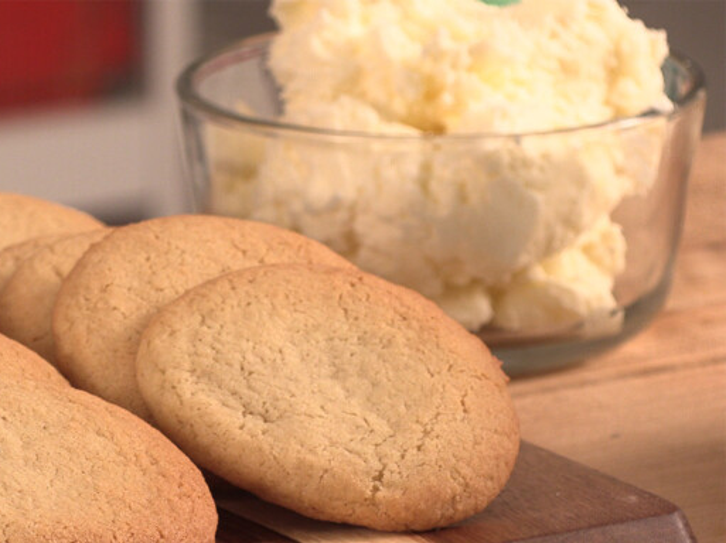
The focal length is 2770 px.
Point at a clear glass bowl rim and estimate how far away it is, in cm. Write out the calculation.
Location: (289, 127)
Opposite edges: (176, 89), (702, 102)
Apparent size = sqrt((702 - 176)^2 + (102 - 89)^2) = 526 px
Real size: about 15.0 cm
Distance = focal length * real size / apparent size = 2770 * 15.0 / 526 = 79.0 cm
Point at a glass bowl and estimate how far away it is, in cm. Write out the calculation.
Location: (464, 205)
Opposite edges: (186, 143), (672, 252)
Apparent size = sqrt((672 - 186)^2 + (252 - 143)^2) = 498 px
Real size: about 13.2 cm
Distance = focal length * real size / apparent size = 2770 * 13.2 / 498 = 73.4 cm
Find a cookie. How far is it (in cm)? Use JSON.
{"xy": [20, 492], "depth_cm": 56.4}
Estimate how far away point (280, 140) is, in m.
0.739
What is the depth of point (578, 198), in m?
0.717
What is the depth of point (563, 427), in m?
0.722
